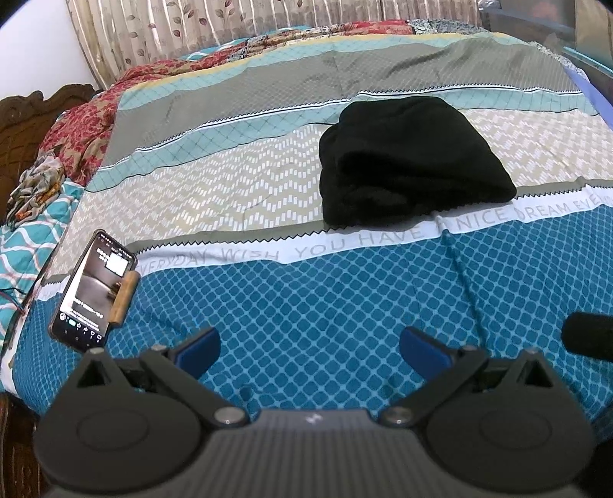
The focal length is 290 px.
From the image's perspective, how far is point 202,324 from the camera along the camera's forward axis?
0.253 m

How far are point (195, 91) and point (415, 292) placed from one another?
75.9cm

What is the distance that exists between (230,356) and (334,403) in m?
0.098

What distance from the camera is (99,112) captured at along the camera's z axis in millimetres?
619

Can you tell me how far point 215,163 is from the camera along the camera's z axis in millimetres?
489

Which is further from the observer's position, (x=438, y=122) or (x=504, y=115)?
(x=504, y=115)

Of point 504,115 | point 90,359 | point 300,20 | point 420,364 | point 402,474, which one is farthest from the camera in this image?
point 300,20

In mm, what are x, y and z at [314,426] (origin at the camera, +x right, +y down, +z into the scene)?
(0, 36, 56)

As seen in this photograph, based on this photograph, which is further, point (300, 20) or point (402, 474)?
point (300, 20)

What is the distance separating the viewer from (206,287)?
28.3 centimetres

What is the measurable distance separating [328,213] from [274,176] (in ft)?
0.493

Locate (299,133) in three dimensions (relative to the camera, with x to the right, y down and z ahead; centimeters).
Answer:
(-2.6, -23.6, 48.1)

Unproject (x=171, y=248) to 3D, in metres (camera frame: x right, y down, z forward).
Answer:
(-0.175, -0.019, 0.322)

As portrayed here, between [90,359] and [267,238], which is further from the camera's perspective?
[267,238]

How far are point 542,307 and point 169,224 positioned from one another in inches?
17.63

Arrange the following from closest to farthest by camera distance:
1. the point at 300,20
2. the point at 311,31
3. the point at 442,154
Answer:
the point at 442,154
the point at 311,31
the point at 300,20

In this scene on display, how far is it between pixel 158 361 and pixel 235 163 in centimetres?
45.2

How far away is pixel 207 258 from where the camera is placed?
0.309 meters

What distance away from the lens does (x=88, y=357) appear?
7.1cm

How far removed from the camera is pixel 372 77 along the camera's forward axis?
53.3cm

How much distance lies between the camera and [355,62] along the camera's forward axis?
55.8 centimetres

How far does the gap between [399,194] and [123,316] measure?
339 mm

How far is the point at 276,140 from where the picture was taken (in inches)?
19.39
